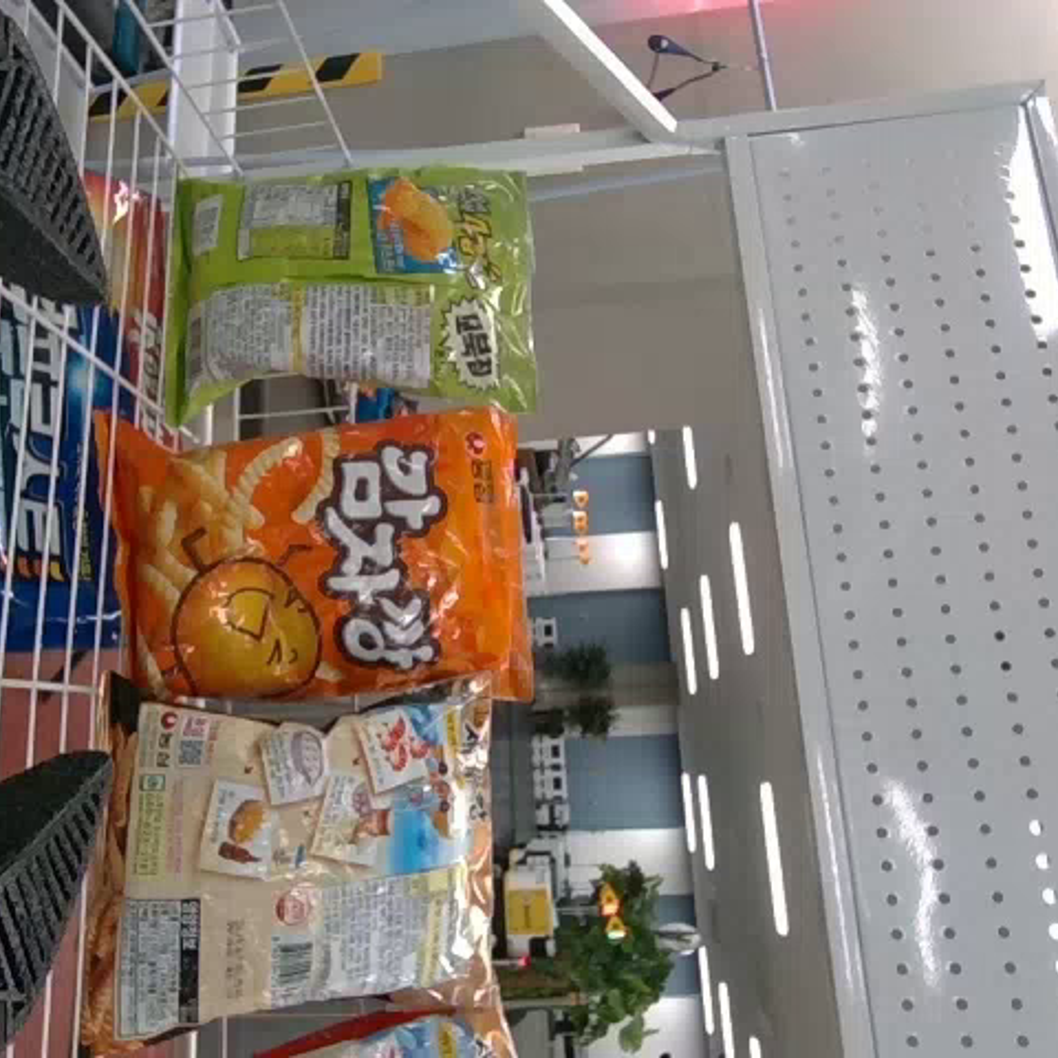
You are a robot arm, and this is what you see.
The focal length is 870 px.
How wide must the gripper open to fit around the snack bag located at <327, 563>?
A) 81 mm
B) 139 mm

B

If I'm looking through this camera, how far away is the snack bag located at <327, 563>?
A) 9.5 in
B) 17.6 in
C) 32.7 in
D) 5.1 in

B

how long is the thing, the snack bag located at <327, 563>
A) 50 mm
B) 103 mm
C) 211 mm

C

